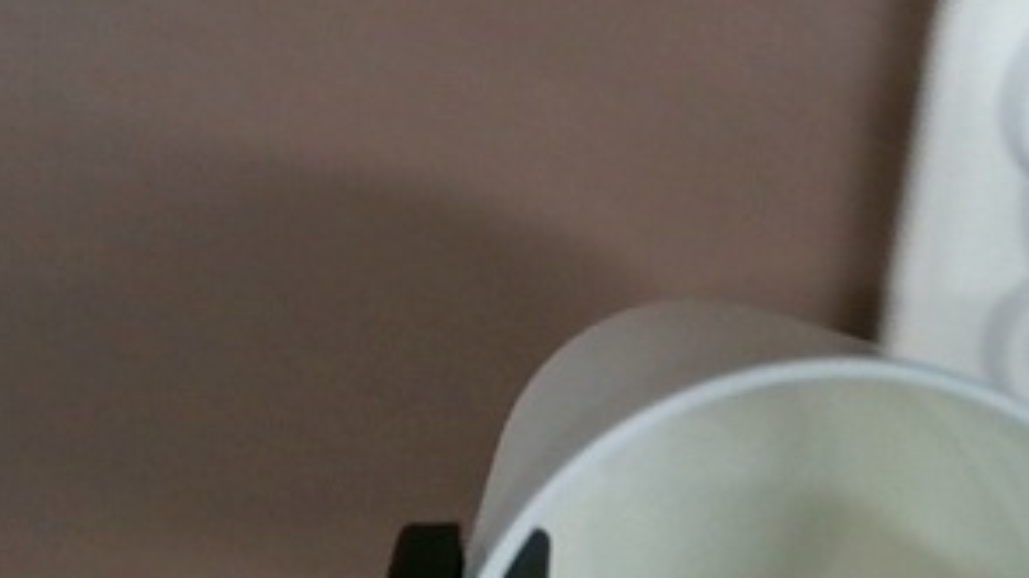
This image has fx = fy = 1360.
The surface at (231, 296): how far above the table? 0.000 m.
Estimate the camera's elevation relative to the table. 0.253 m.
